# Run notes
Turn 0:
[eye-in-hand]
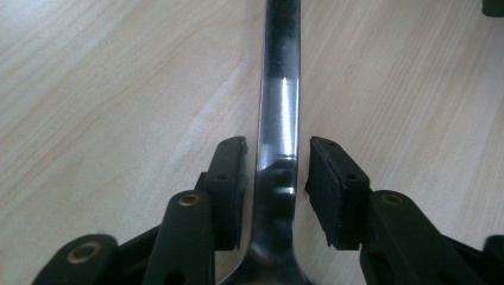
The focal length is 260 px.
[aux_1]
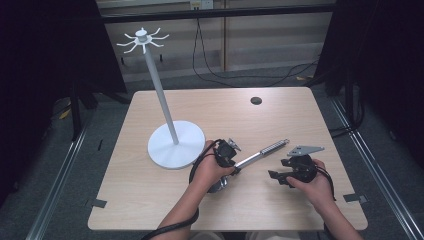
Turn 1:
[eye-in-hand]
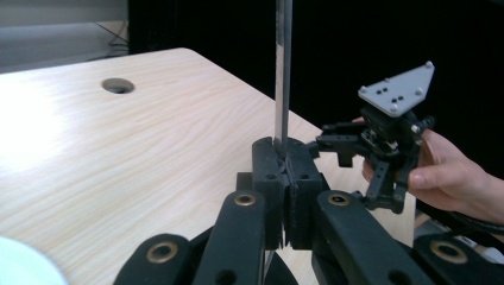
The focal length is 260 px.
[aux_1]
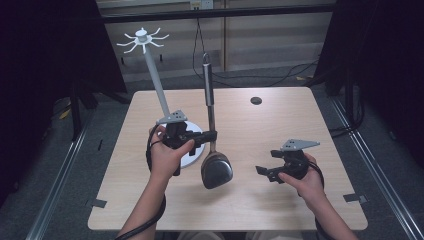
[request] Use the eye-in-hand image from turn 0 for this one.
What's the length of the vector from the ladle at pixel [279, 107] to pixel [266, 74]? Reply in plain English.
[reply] Measured point to point, the ladle at pixel [279, 107] and pixel [266, 74] are 1.7 cm apart.
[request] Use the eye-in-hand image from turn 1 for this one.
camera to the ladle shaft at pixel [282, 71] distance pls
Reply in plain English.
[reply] The ladle shaft at pixel [282, 71] lies at roughly 8.8 cm from the camera.
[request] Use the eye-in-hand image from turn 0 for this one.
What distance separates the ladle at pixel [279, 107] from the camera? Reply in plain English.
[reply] Along the camera's viewing axis, the ladle at pixel [279, 107] is 9.1 cm out.
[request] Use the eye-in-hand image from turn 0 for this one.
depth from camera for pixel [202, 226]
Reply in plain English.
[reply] Pixel [202, 226] is at a depth of 6.0 cm.
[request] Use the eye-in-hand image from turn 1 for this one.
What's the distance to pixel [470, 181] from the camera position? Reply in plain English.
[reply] Along the camera's viewing axis, pixel [470, 181] is 26.0 cm out.
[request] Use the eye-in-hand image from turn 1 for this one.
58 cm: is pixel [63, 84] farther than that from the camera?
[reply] no
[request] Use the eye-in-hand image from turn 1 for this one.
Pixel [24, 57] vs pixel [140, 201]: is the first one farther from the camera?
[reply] yes
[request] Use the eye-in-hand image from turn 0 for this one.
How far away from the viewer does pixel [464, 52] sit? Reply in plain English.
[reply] The camera is separated from pixel [464, 52] by 13.9 cm.
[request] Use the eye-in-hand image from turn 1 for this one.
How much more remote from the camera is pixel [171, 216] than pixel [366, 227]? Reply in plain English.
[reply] Pixel [171, 216] sits deeper in the scene than pixel [366, 227], by 22.4 cm.
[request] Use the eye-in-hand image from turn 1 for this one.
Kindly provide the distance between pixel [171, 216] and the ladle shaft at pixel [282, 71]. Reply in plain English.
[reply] distance from pixel [171, 216] to the ladle shaft at pixel [282, 71] is roughly 24.5 cm
